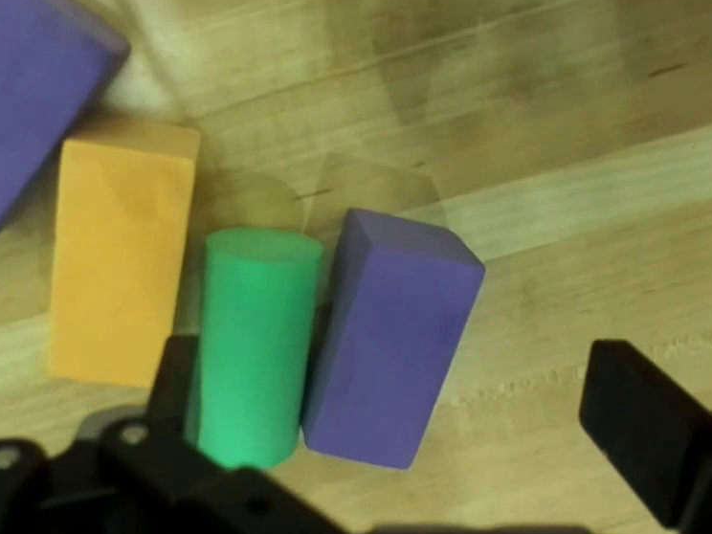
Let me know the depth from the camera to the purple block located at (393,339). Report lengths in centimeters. 21.3
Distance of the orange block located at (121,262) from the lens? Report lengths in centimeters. 19.6
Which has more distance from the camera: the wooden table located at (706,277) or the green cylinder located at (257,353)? wooden table
